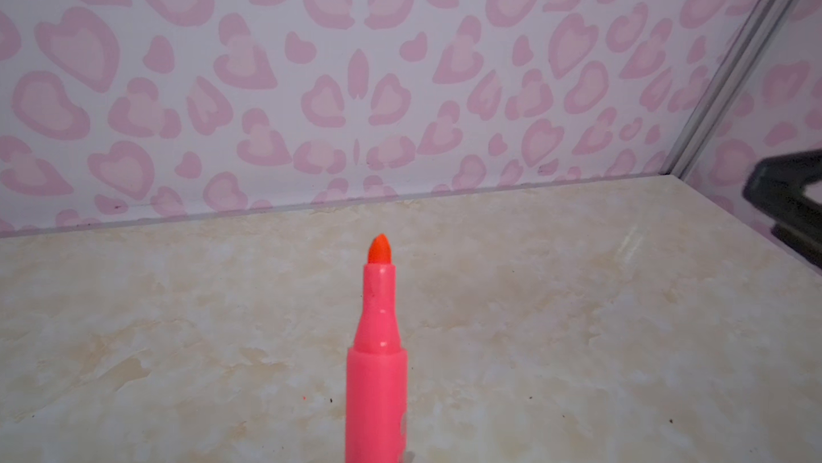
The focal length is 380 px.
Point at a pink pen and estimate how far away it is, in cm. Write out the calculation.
Position in the image: (378, 355)
Endpoints: (346, 424), (405, 425)
Apparent span = √((405 - 346)² + (425 - 424)²) = 59 px
True span ≈ 1.3 cm
Distance = focal length · true span / apparent span = 380 · 1.3 / 59 = 8.4 cm
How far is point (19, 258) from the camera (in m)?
0.446
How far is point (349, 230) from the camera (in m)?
0.517
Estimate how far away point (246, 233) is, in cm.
50.0
